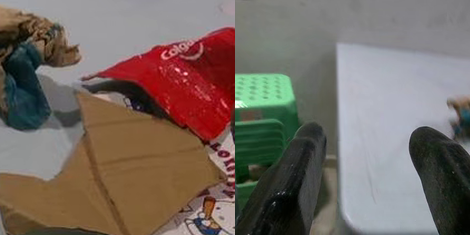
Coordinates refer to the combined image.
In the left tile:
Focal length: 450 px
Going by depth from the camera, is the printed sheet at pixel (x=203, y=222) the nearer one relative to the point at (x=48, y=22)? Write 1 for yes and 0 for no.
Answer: 1
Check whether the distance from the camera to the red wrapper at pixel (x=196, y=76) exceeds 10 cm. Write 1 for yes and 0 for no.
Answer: 1
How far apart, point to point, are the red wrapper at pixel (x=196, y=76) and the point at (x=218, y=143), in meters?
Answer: 0.048 m
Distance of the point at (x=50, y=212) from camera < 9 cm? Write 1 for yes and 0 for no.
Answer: 0
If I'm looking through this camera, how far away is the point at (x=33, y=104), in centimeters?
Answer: 25.3 cm
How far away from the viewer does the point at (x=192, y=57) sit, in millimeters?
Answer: 295 mm
